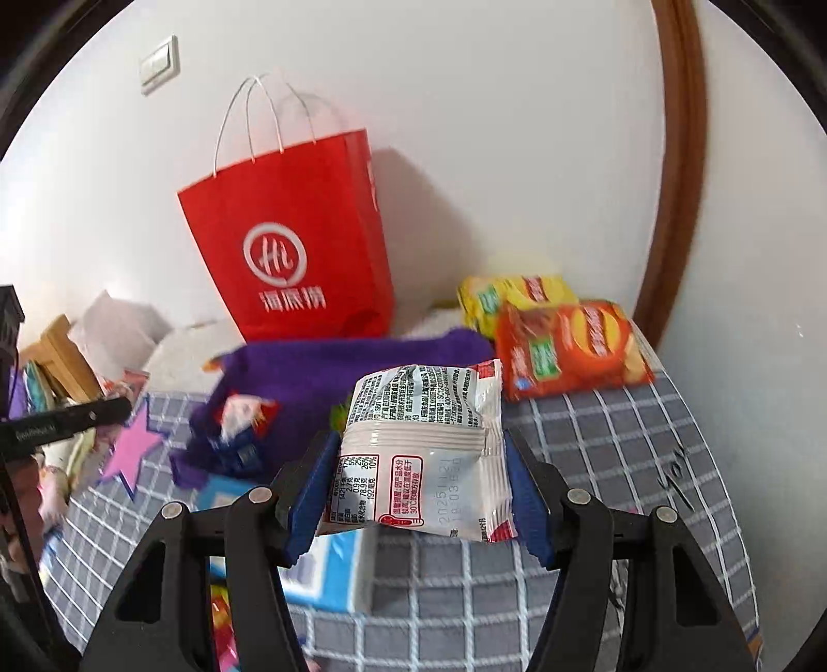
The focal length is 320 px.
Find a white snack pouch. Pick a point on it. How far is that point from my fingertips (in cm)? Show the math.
Where the fingertips would meet: pixel (422, 439), depth: about 12.9 cm
White snack pouch: pixel (424, 450), depth: about 9.9 cm
Forward = object depth - fingertip depth = 9.9 - 12.9 = -3.0 cm
Right of the fingertips: about 0.0 cm
Down from the fingertips: about -0.5 cm
Straight-line distance = sqrt(forward^2 + right^2 + down^2) = sqrt((-3.0)^2 + 0.0^2 + (-0.5)^2) = 3.0 cm
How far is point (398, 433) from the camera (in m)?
0.10
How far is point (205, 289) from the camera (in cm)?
49.2
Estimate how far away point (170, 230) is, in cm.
40.6
